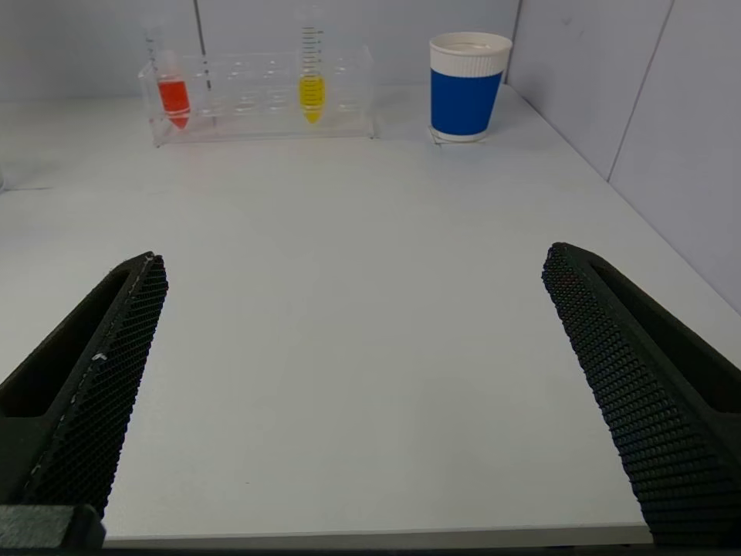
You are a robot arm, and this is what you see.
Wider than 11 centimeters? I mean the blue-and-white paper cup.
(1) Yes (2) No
2
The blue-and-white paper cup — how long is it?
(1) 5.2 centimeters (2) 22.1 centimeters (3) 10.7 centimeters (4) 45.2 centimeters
3
